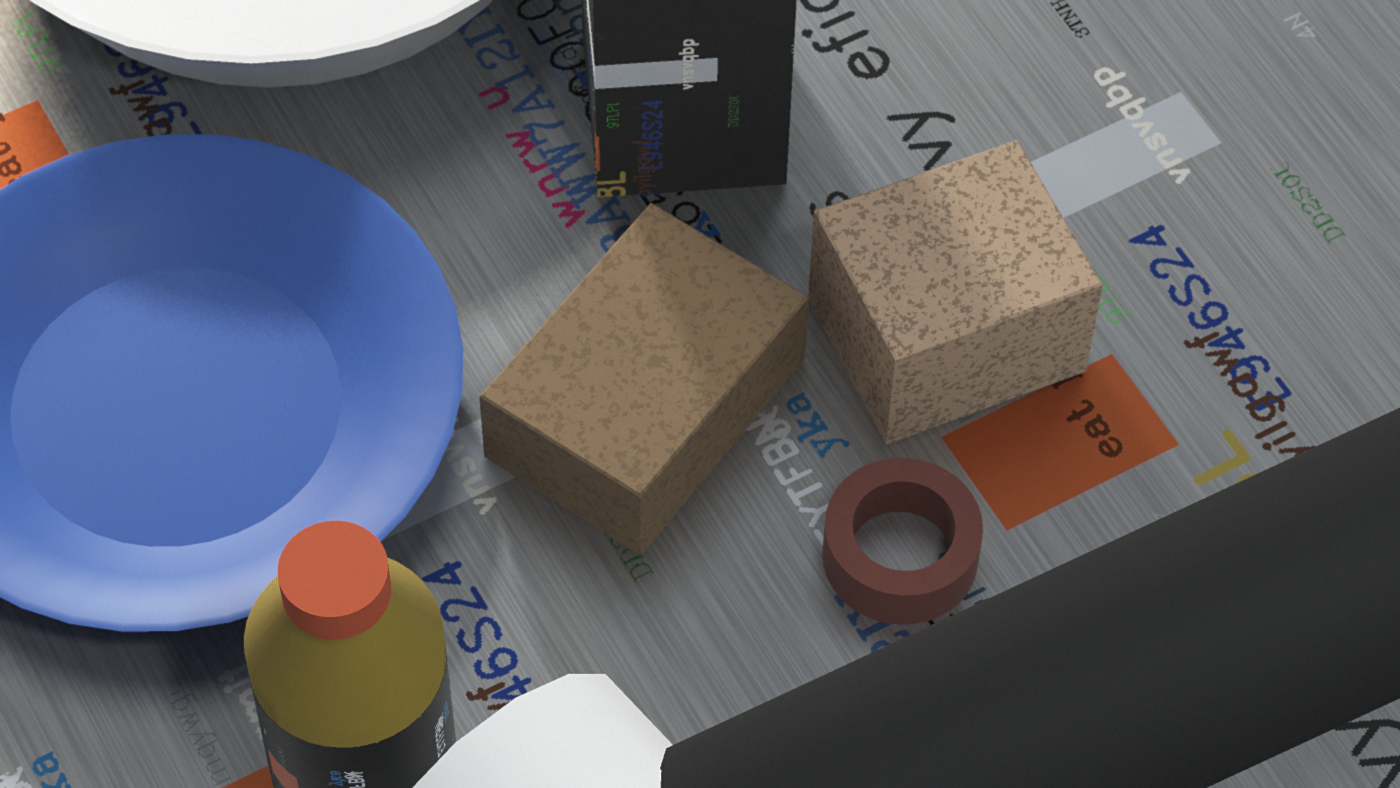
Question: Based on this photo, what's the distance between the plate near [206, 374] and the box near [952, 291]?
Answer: From the plate near [206, 374] to the box near [952, 291] it is 9.6 inches.

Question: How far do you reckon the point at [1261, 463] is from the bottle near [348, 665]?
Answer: Measured in 3D, the distance from the point at [1261, 463] to the bottle near [348, 665] is 12.8 inches.

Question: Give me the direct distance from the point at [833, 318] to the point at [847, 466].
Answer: Measured in 3D, the distance from the point at [833, 318] to the point at [847, 466] is 1.9 inches.

